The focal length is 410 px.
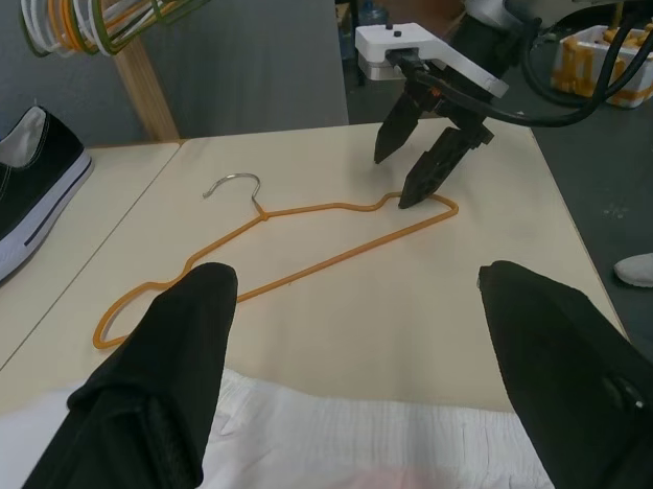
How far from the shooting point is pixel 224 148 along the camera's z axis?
480 mm

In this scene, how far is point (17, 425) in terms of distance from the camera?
207 millimetres

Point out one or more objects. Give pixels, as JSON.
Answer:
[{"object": "wire hanger", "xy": [326, 207]}]

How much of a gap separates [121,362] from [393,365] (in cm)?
17.6

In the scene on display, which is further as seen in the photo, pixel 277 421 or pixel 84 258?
pixel 84 258

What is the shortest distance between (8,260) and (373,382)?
1.078 ft

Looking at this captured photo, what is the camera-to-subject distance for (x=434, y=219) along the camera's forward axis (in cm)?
31.3

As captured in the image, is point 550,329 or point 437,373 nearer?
point 550,329

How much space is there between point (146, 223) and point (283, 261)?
0.160 metres

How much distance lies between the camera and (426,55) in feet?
0.886

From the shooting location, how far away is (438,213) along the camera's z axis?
31.9 centimetres

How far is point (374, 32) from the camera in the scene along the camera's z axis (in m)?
0.273

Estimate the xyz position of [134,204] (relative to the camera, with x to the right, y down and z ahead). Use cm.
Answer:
(-19.5, -4.1, 41.6)

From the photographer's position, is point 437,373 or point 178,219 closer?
point 437,373

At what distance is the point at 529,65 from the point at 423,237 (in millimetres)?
132

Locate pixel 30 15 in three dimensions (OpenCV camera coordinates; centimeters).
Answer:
(-25.8, -20.0, 35.5)

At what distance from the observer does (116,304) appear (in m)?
0.301

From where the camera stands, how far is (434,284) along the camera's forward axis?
26.4 centimetres
